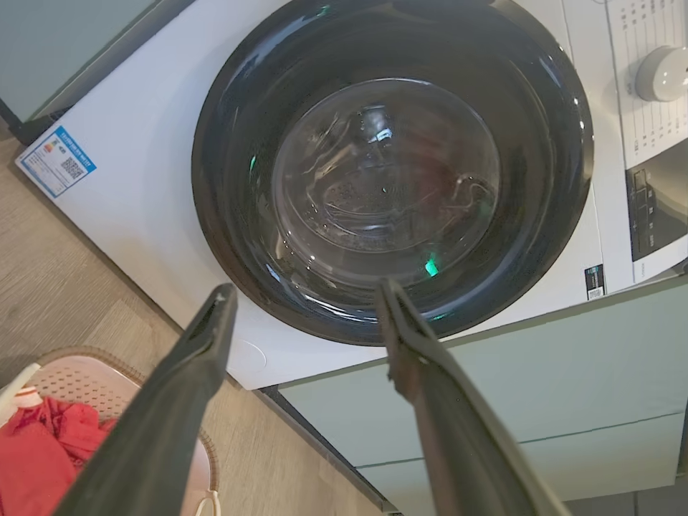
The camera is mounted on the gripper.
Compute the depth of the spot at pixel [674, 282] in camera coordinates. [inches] Close to 23.8 in.
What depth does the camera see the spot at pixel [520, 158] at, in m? That's 0.439 m.
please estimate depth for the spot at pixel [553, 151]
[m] About 0.423 m.
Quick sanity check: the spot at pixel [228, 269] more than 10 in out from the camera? Yes
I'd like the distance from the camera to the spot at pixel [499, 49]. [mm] Depth: 357 mm.
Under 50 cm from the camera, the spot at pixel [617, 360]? No
